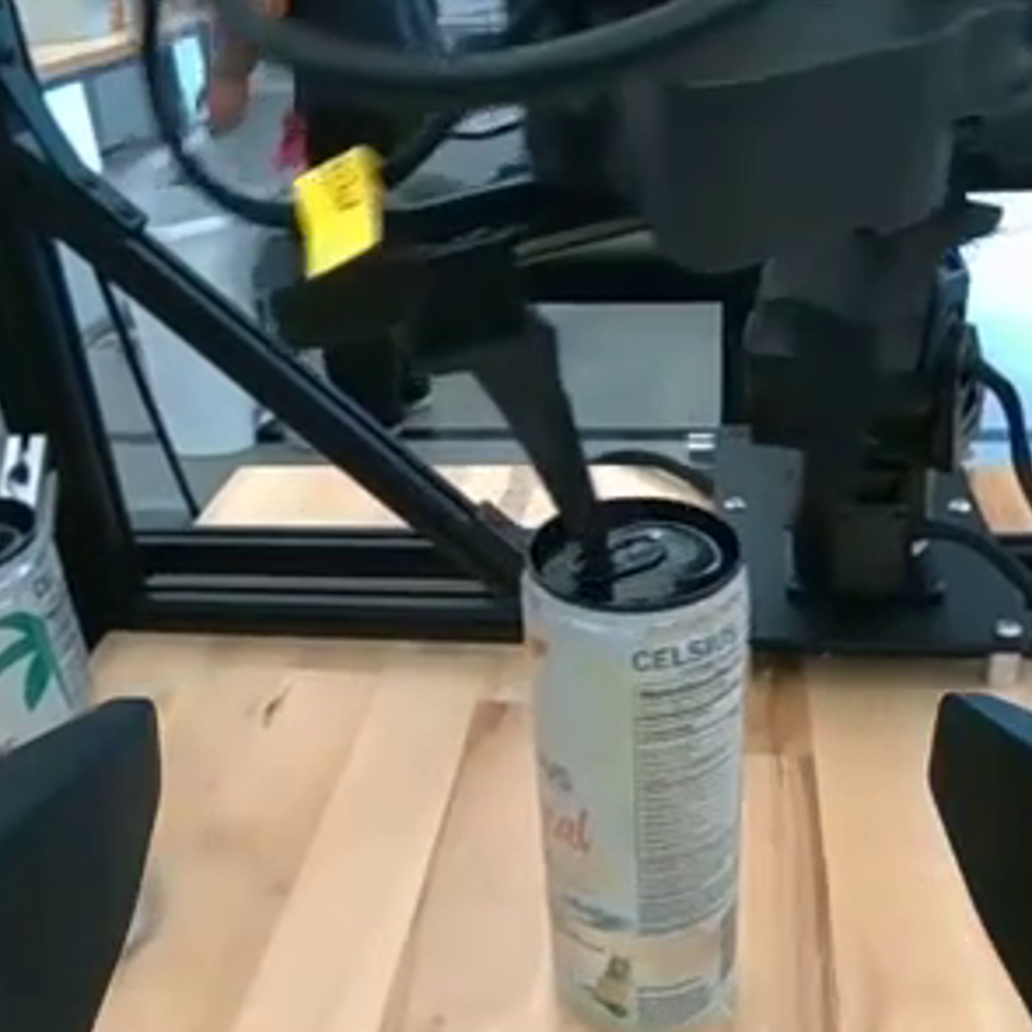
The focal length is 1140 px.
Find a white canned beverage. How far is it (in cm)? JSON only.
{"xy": [638, 624], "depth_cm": 26.4}
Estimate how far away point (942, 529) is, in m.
0.482
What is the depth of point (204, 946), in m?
0.388
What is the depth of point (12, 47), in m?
0.451
